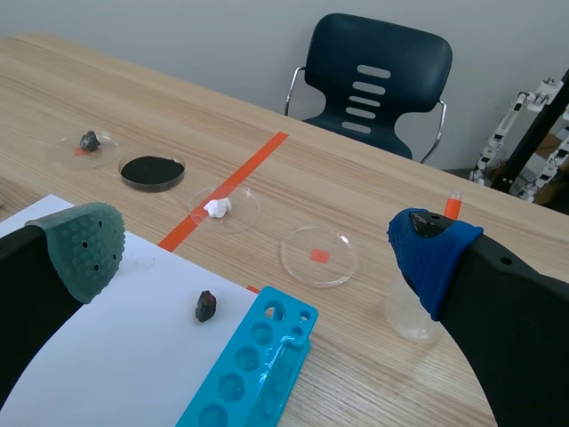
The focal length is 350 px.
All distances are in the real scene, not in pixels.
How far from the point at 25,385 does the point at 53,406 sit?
32 mm

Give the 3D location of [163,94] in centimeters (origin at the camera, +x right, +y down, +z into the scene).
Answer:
(-24.3, -22.5, 66.5)

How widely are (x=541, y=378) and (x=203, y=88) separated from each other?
2.416 ft

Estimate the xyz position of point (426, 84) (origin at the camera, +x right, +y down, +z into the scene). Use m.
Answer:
(0.427, -0.397, 1.081)

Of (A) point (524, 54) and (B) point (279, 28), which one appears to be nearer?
(B) point (279, 28)

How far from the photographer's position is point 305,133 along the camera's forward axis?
63.9 centimetres

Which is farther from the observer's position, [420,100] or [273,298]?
[420,100]

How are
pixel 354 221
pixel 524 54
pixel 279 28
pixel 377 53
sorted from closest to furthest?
pixel 354 221
pixel 377 53
pixel 279 28
pixel 524 54

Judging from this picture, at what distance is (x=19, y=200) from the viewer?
0.414 meters

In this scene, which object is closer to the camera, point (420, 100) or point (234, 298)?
point (234, 298)

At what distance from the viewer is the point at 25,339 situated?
0.080m

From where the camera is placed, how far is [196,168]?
20.23 inches

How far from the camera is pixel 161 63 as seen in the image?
131.2 cm

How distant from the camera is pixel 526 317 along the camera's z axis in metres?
0.068

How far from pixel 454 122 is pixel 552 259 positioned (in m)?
1.385

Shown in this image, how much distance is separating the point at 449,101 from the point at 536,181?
0.633m

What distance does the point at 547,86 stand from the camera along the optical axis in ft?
4.800

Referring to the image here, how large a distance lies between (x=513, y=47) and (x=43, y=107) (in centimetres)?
168.8

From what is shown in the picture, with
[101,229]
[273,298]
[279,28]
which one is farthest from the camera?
[279,28]

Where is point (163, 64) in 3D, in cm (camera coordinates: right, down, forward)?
(-48.3, -56.1, 131.6)

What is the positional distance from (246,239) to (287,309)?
161mm

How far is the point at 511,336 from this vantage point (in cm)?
7.2

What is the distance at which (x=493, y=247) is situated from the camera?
0.083 m
